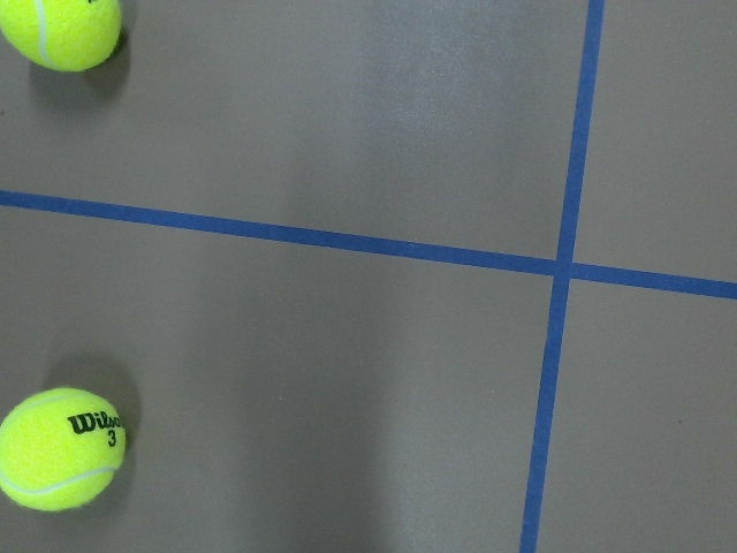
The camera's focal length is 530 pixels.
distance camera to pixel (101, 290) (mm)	354
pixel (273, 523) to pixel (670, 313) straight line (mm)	286
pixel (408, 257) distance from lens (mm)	344
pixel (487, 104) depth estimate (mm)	345
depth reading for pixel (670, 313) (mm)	334
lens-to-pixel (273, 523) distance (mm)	343
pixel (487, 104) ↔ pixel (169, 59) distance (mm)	214
